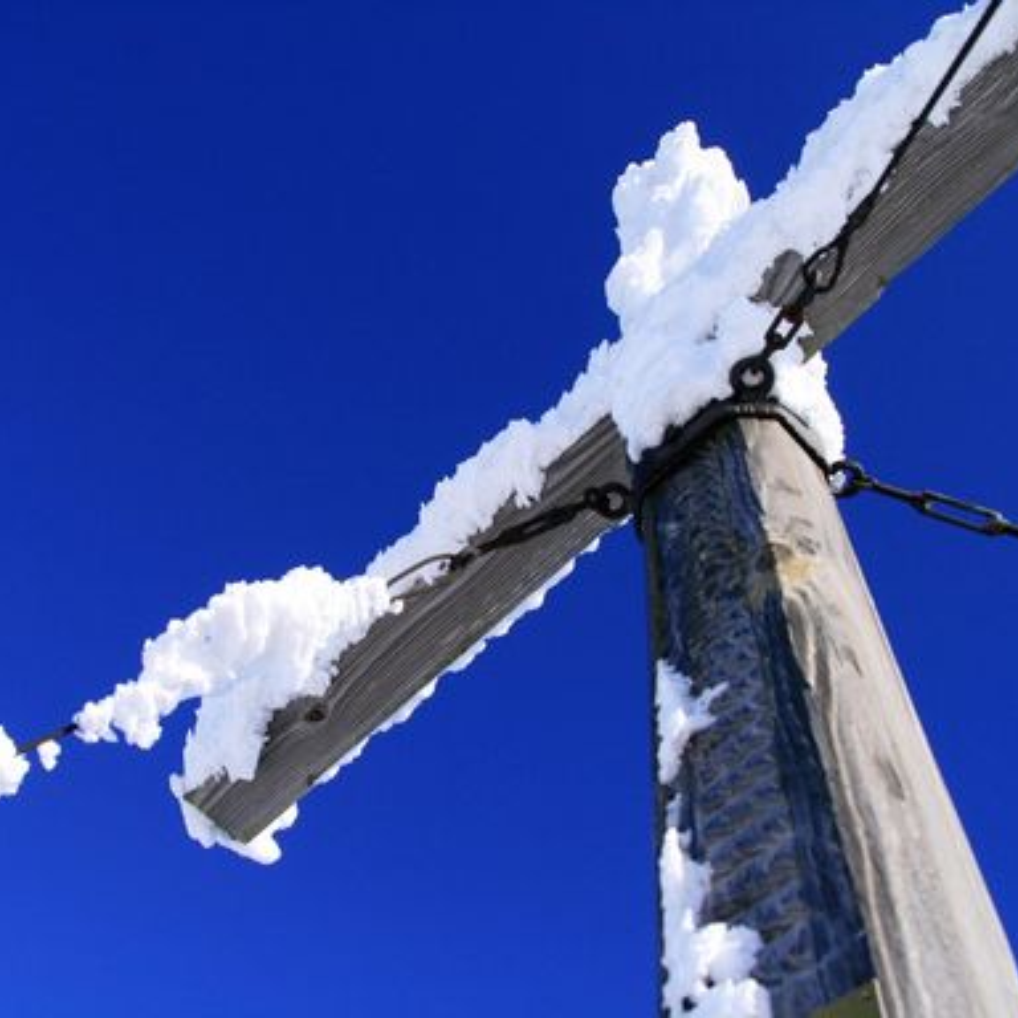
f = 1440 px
whats closer to the camera the metal chain near <528, 528> or the metal bracket metal bracket
